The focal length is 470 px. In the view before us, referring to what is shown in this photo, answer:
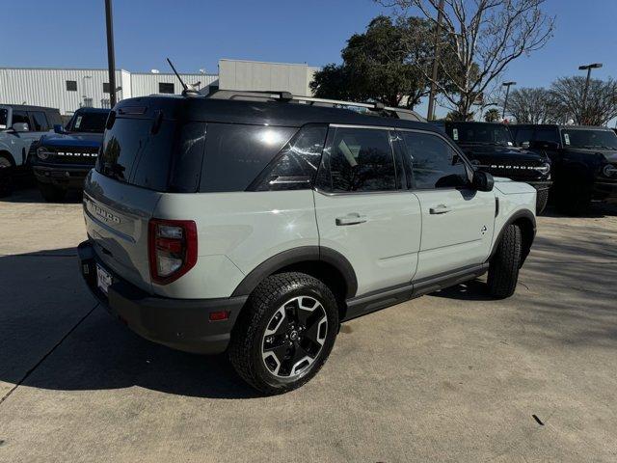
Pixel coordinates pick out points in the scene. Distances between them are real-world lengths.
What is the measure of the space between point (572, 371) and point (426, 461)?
160 centimetres

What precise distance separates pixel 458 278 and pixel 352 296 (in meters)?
1.30

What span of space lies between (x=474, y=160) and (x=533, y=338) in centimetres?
611

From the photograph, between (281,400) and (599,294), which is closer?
(281,400)

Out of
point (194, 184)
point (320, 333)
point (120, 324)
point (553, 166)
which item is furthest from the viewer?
point (553, 166)

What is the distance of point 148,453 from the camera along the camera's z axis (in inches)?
95.2

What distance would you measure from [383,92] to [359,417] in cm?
3486

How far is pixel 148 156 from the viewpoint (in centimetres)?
270

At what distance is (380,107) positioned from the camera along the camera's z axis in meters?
3.61

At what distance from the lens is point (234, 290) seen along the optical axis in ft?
8.50

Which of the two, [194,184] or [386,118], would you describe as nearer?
[194,184]

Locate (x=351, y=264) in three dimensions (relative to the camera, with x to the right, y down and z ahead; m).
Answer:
(0.28, 0.22, 3.11)

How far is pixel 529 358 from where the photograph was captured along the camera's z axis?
3562mm

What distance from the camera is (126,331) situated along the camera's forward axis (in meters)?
3.80

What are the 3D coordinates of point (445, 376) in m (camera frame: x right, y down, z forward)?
(0.94, 1.00, 3.26)

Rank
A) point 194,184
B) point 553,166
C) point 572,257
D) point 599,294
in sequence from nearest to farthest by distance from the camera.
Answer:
point 194,184
point 599,294
point 572,257
point 553,166

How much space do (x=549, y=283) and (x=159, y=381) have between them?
14.2 ft

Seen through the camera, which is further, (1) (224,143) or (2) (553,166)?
(2) (553,166)

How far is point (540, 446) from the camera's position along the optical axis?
8.45 feet

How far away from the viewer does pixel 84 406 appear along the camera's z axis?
280 cm

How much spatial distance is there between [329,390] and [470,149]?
26.8 ft

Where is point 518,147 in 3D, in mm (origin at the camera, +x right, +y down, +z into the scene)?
(4762, -1916, 10773)

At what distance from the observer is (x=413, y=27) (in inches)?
617
